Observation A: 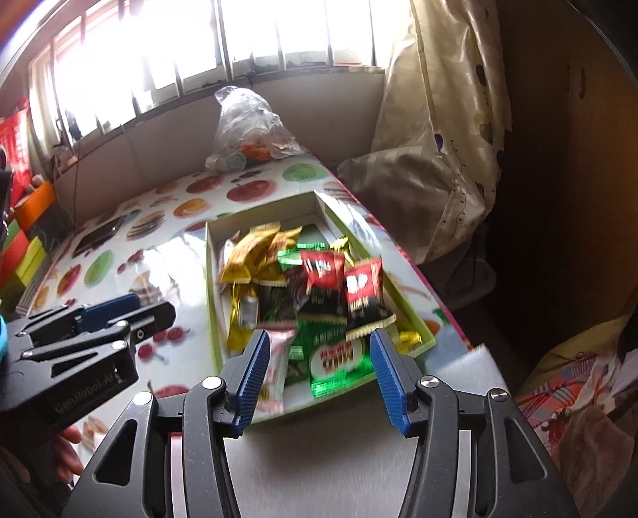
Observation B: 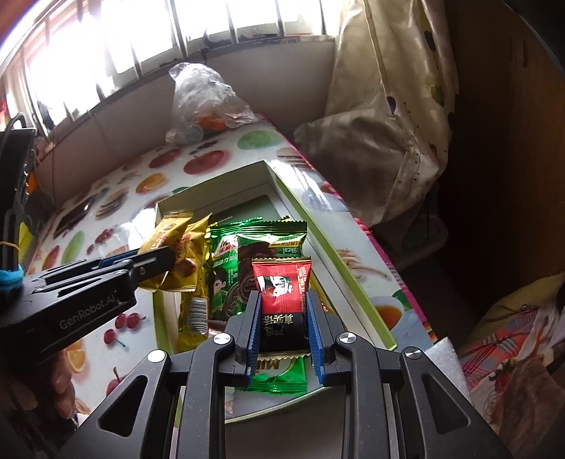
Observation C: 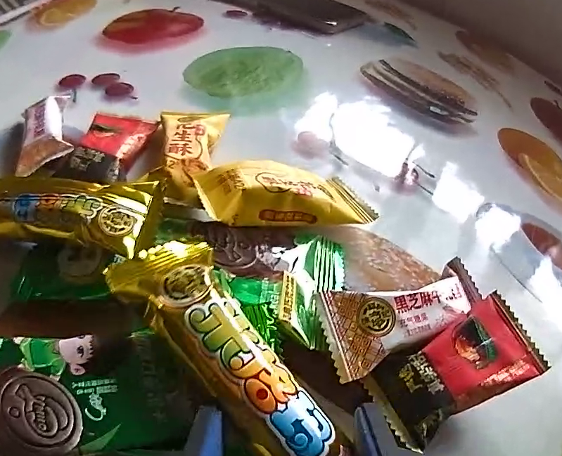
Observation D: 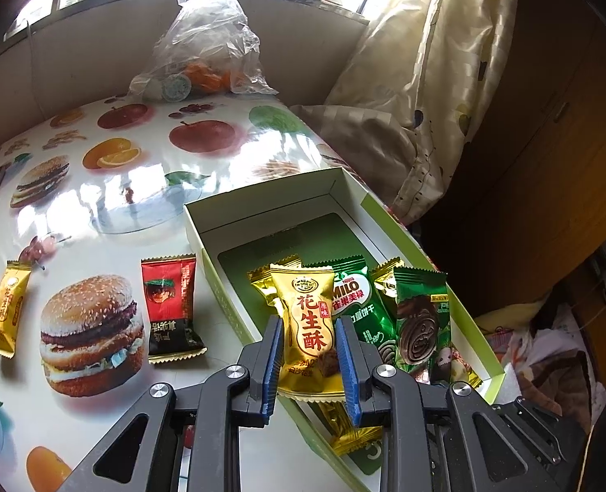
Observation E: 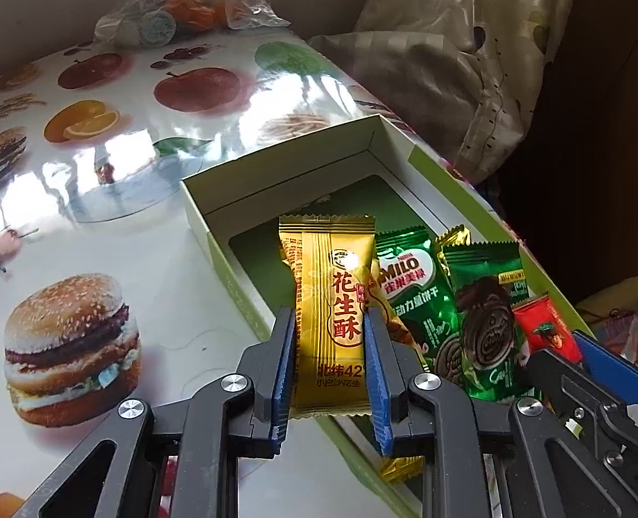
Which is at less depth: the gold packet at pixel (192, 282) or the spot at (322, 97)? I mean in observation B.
The gold packet at pixel (192, 282)
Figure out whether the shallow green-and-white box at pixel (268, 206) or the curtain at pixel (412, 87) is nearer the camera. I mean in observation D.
The shallow green-and-white box
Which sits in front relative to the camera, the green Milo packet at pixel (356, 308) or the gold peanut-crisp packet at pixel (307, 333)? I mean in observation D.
The gold peanut-crisp packet
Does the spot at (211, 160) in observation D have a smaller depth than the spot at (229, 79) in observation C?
Yes
